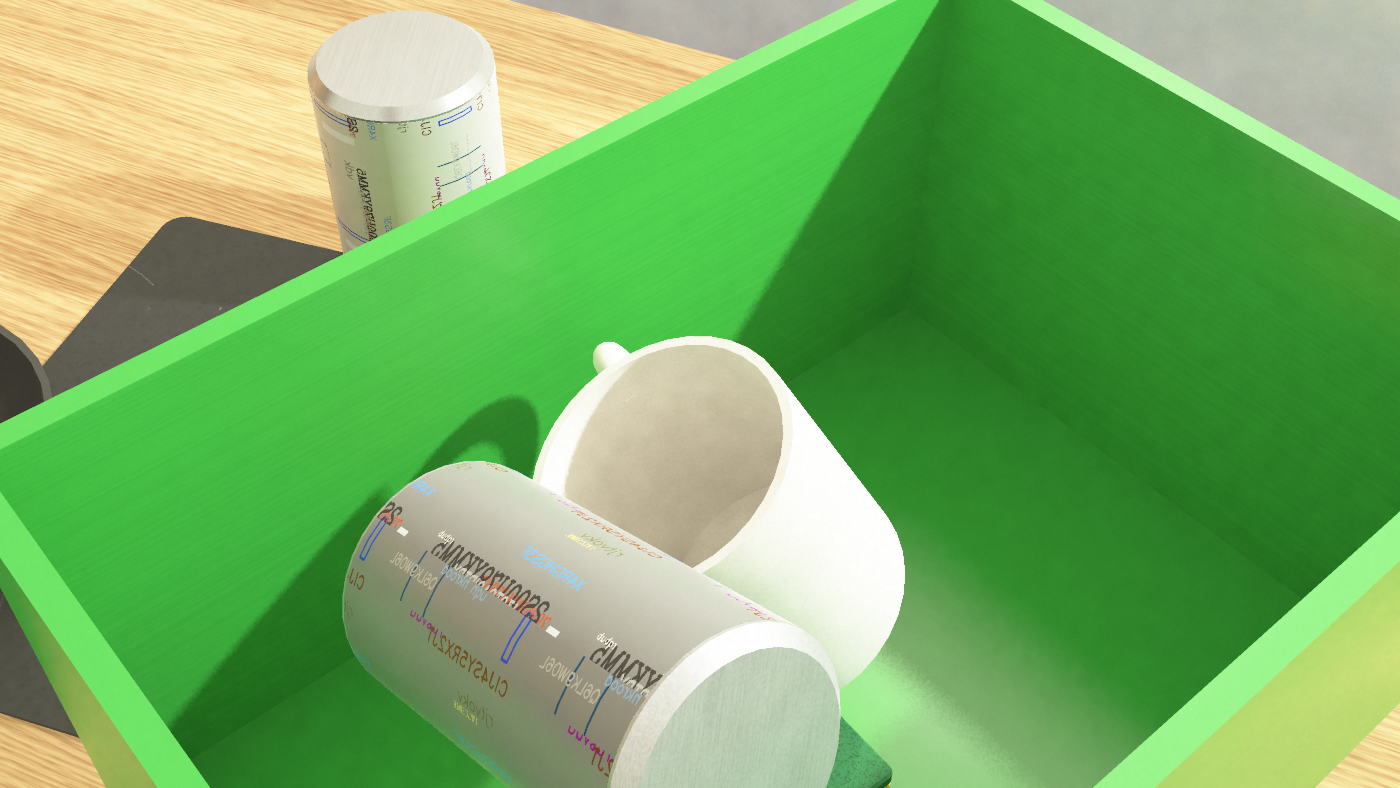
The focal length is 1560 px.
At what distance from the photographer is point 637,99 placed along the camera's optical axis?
0.79 m

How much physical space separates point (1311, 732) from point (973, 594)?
151mm

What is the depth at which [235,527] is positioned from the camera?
474 millimetres

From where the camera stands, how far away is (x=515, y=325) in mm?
508

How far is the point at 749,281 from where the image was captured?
0.59 meters

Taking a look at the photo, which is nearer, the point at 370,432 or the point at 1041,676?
the point at 370,432

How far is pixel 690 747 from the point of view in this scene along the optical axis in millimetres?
320

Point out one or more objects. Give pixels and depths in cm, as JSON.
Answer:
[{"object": "can", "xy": [404, 118], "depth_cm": 59.7}]

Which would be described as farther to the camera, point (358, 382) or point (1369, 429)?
point (1369, 429)

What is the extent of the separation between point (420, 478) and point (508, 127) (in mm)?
401

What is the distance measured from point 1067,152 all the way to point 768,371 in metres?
0.18

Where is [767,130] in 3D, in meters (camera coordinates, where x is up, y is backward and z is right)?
(0.091, -0.539, 0.023)

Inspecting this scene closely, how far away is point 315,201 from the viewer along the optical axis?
0.73 m

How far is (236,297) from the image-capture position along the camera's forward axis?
683 millimetres

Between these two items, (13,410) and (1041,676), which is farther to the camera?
(13,410)

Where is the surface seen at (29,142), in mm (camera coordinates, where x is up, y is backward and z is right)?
(122, -758, -326)

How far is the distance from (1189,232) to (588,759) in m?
0.32

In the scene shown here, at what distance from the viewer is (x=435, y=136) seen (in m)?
0.61
